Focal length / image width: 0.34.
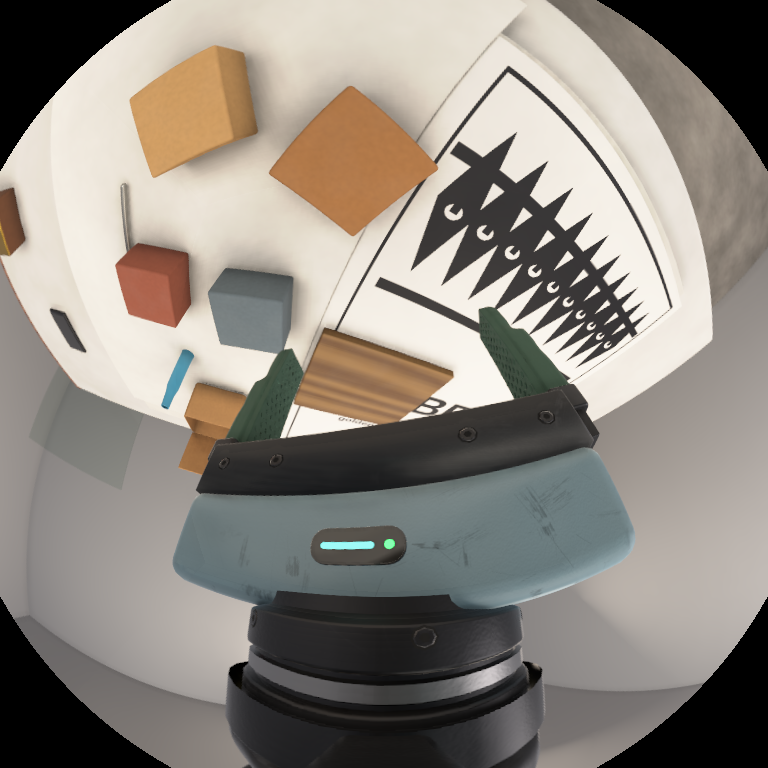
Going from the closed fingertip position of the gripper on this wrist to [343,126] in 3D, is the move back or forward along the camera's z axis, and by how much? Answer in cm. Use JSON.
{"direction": "back", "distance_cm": 3.6}

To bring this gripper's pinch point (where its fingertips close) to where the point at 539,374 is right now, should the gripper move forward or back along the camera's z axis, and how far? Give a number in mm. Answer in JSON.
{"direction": "back", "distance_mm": 66}

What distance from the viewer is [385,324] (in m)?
0.34

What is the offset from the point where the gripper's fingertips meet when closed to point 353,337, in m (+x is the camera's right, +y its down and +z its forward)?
(-0.043, -0.040, 0.210)

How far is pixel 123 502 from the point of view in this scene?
1340 millimetres

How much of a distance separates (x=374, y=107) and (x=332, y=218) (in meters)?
0.09

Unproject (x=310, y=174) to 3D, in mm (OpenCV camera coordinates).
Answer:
(-53, -151, 144)

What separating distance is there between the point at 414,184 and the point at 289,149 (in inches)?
3.72

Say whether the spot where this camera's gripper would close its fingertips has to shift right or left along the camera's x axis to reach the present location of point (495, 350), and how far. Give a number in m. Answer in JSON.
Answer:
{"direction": "right", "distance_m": 0.053}

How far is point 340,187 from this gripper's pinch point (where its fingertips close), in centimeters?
12.4

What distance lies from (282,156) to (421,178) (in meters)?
0.10

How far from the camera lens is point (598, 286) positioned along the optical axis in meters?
0.26

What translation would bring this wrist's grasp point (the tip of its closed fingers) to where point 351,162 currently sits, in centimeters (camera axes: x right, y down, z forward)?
(-2.3, -13.0, -1.2)

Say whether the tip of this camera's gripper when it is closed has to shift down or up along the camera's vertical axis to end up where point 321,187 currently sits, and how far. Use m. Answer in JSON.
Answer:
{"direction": "up", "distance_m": 0.120}

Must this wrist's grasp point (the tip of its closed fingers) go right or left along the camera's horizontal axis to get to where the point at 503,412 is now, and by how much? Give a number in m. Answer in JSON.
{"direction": "right", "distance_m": 0.029}

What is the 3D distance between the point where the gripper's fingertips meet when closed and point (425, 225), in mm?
157

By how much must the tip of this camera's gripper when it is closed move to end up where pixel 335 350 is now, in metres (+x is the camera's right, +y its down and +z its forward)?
(-0.069, -0.023, 0.216)

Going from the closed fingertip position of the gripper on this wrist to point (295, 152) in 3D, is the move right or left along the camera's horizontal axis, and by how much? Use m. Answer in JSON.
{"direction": "left", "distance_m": 0.063}

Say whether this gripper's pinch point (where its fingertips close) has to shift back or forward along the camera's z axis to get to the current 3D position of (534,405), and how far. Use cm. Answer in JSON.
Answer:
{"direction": "back", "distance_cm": 9.1}

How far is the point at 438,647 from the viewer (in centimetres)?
2.3
